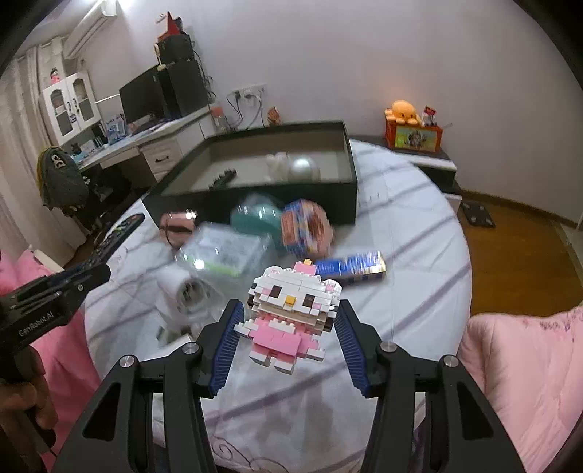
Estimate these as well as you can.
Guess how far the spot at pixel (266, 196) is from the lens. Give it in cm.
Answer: The depth of the spot at pixel (266, 196) is 22.5 cm.
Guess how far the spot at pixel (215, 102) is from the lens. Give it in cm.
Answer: The depth of the spot at pixel (215, 102) is 126.0 cm.
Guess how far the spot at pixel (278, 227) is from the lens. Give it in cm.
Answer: The depth of the spot at pixel (278, 227) is 20.5 cm.
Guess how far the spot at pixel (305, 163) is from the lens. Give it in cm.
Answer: The depth of the spot at pixel (305, 163) is 26.5 cm.
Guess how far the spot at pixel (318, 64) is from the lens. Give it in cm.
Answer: The depth of the spot at pixel (318, 64) is 99.4 cm.
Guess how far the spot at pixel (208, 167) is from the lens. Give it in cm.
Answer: The depth of the spot at pixel (208, 167) is 41.9 cm.
